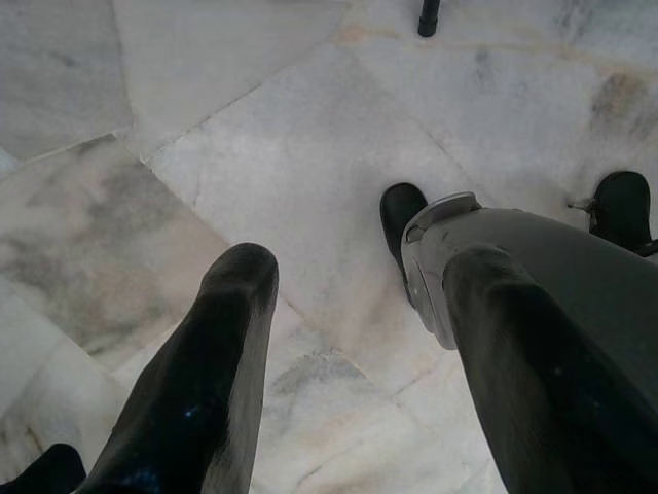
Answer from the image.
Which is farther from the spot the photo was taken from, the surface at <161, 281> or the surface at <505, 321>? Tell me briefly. My answer is the surface at <161, 281>.
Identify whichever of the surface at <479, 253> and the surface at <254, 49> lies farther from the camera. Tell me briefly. I think the surface at <254, 49>.
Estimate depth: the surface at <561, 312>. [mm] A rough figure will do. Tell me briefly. It's 71 millimeters away.
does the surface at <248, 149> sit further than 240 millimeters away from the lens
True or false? True.
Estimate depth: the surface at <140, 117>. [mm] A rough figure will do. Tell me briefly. Maybe 578 millimeters.
